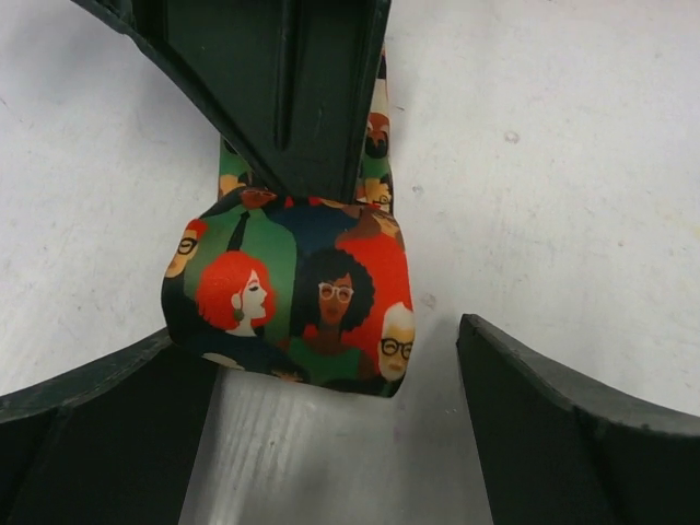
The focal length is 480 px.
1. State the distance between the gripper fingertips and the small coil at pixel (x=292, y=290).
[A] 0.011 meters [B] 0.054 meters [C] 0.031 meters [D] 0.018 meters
B
